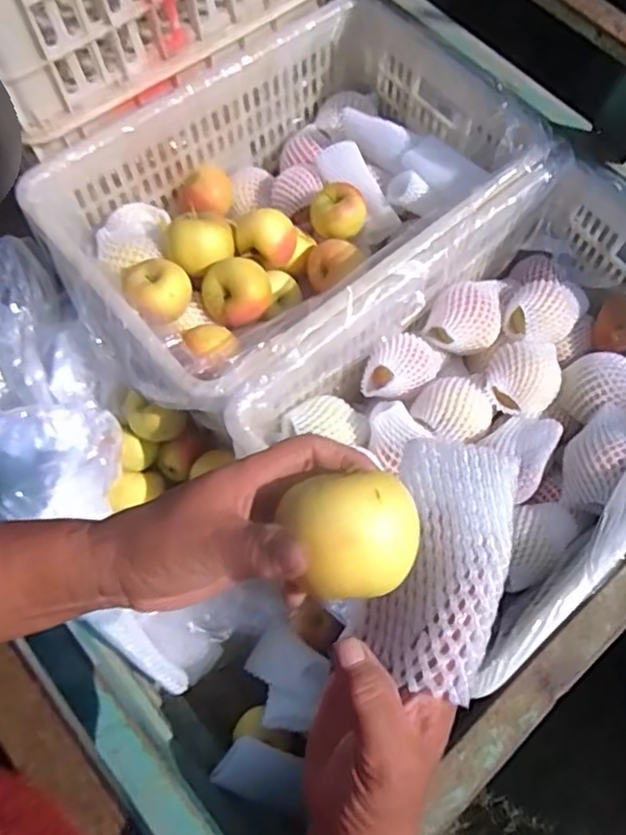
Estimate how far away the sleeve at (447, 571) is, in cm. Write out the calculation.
Edge pixels: (478, 447), (400, 689)
Real size ~ 13.4 cm
Size in pixels = sqrt((478 - 400)**2 + (689 - 447)**2) = 254 px
Focal length ~ 650 px
Depth = focal length * real size / size in pixels = 650 * 13.4 / 254 = 34.3 cm
